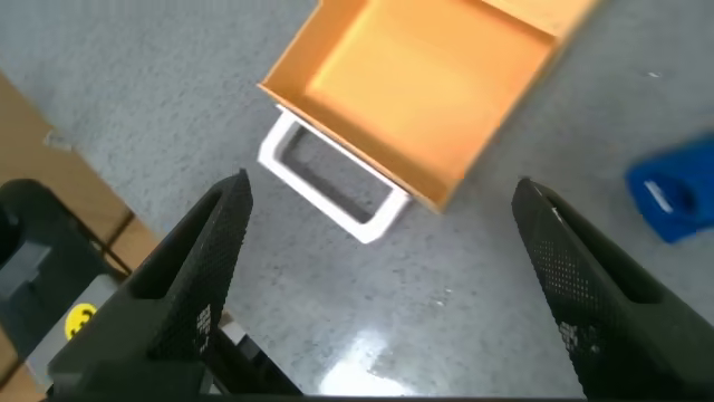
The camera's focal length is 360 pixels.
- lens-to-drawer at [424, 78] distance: 0.35 m.
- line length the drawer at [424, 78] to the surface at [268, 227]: 0.21 m.
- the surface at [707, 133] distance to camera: 0.29 m.
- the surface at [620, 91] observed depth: 0.31 m.
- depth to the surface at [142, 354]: 0.06 m.
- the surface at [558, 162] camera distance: 0.31 m.
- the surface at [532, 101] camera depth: 0.33 m.
